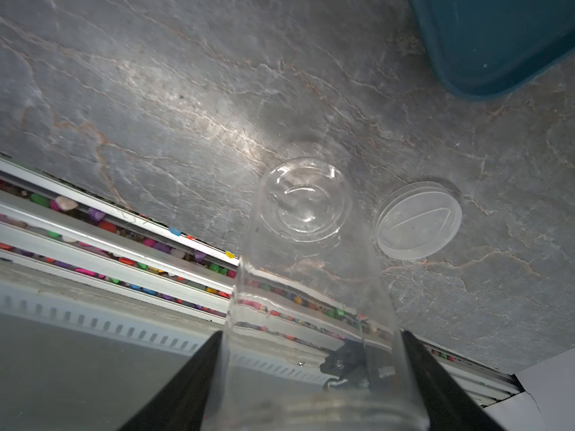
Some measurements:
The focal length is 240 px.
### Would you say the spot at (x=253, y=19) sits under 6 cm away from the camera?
no

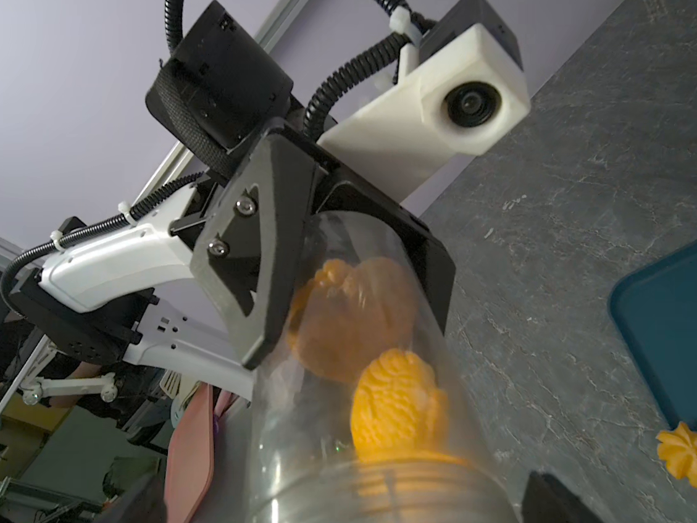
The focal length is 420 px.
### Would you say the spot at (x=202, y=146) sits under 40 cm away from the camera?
yes

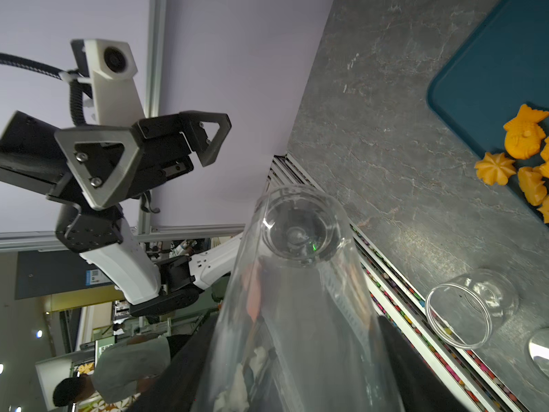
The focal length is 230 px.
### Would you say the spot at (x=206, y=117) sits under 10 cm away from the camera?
no

